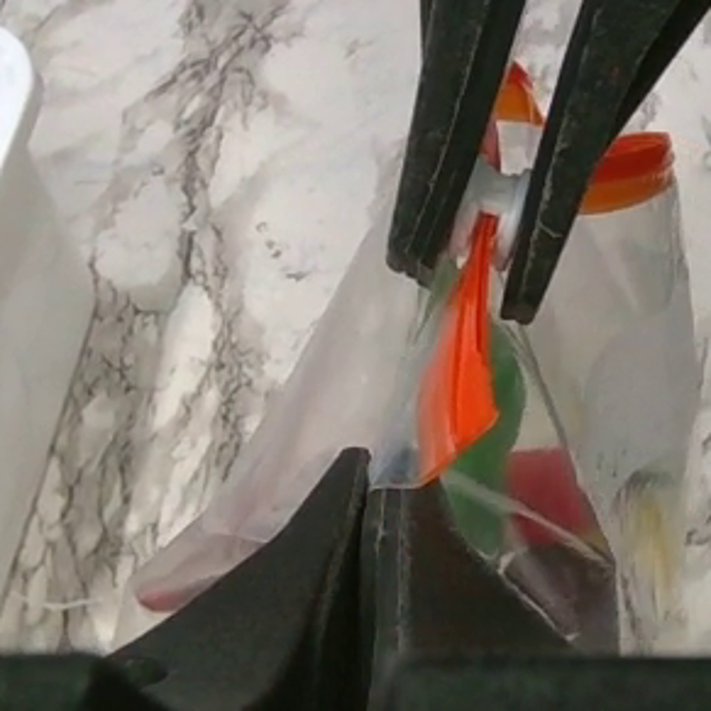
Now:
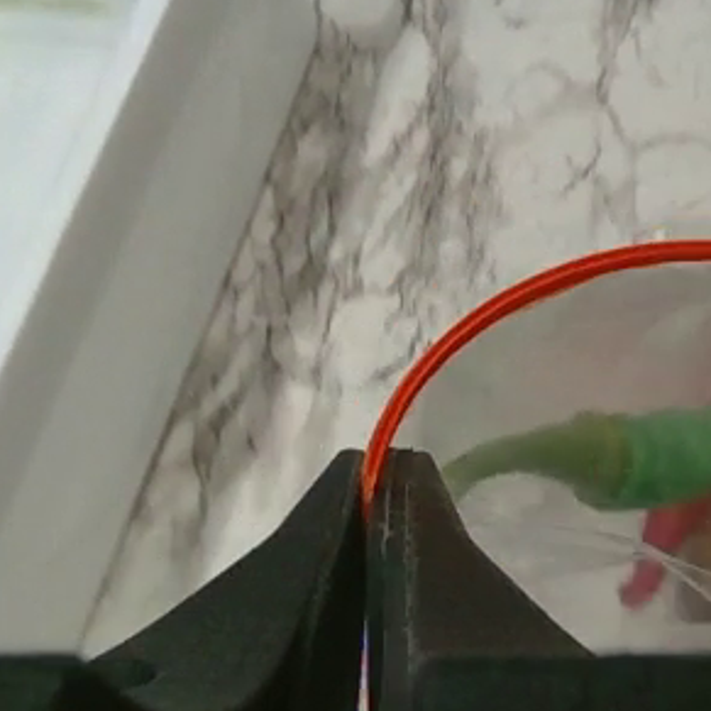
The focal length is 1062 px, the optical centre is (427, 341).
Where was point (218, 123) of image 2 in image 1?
out of view
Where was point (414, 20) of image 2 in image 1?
[194, 277]
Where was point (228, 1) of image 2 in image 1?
[4, 285]
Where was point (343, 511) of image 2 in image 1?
on the gripper
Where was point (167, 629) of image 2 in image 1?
on the gripper
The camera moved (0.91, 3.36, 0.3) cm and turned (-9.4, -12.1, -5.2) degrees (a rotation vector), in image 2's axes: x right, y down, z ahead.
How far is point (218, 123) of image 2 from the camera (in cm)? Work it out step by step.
Match in image 1: out of view, so can't triangulate
Depth ≈ 43.0 cm
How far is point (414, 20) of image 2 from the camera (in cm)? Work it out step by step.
Match in image 1: (194, 277)
Lens distortion: small
Corrected for the turn = (194, 277) rotated by (9.4, 12.1, 5.2) degrees = (434, 91)
Parallax in y = 91 − 20 = 71 px
Pixels from centre = 91 − 341 = -250 px
Depth = (focal length × move down − pixels from centre × move ahead) ÷ parallax = (1062 × 3.36 − (-250) × 0.3) ÷ 71 = (3568.32 − (-75)) ÷ 71 = 3643.32 ÷ 71 = 51.3 cm
